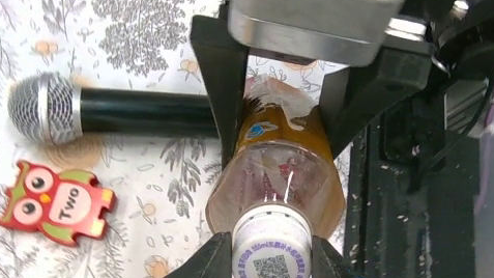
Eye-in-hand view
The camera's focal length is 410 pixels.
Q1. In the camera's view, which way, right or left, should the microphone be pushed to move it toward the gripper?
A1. right

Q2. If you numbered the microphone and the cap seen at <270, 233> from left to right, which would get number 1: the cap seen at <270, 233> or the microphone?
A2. the microphone

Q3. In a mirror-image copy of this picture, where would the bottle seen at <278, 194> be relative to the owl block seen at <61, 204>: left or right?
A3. left

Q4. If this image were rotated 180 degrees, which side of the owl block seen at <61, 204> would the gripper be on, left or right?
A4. left

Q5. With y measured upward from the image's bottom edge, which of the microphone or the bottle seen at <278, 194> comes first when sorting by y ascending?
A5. the bottle

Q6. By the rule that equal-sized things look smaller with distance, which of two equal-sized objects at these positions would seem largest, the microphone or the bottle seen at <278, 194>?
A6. the bottle

